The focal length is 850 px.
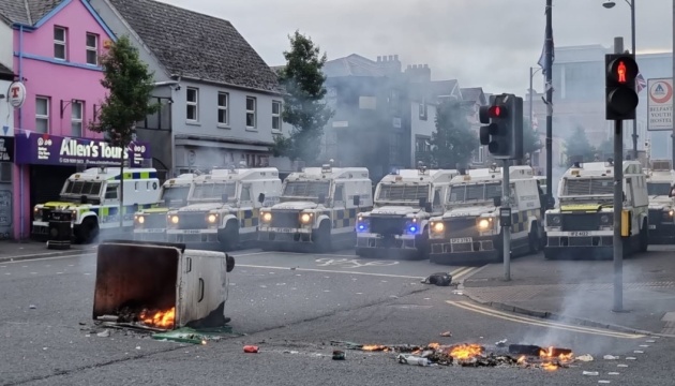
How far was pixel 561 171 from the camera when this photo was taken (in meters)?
34.9

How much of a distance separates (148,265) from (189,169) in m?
24.6

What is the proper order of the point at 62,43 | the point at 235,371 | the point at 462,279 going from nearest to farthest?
the point at 235,371 → the point at 462,279 → the point at 62,43

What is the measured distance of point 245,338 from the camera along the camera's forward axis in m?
10.6

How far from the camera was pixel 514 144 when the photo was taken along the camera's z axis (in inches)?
641

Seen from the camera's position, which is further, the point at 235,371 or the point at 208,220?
the point at 208,220

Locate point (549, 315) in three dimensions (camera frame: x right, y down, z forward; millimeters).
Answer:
(3013, 1747, 12172)

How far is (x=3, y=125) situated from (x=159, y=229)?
6.67 metres

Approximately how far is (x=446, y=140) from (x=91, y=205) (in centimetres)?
2031

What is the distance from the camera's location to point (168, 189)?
26.5 meters

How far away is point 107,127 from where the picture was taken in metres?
27.7

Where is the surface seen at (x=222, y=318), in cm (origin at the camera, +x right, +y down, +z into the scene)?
(-153, 168, 1138)

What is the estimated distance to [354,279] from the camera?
1805 cm

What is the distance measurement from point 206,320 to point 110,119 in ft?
58.0

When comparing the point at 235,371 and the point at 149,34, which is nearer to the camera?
the point at 235,371

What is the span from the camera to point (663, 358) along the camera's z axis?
8.92 metres

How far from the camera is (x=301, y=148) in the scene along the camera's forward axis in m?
34.2

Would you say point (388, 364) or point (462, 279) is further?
point (462, 279)

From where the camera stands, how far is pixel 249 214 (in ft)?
84.5

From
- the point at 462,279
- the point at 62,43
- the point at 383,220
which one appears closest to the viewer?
the point at 462,279

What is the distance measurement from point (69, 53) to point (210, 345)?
895 inches

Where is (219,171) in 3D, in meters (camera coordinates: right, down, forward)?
(-3.65, -0.68, 26.38)

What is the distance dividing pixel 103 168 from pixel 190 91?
9294 mm
